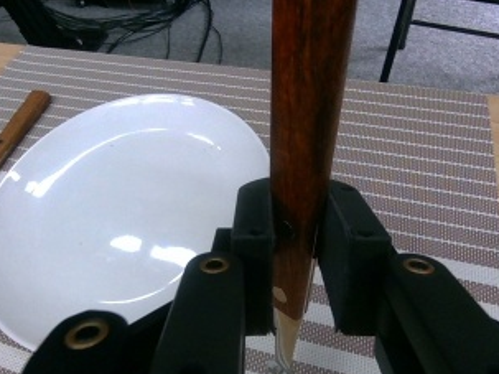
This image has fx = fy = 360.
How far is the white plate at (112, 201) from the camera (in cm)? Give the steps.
Real span ≈ 20.0 cm
Opposite edges: (9, 335), (199, 100)
Span in pixels = √((199 − 9)² + (335 − 100)²) = 302 px
Distance = focal length × real span / span in pixels = 360 × 20.0 / 302 = 23.8 cm
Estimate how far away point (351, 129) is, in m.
0.283
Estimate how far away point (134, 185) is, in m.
0.265
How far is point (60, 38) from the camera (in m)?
1.330
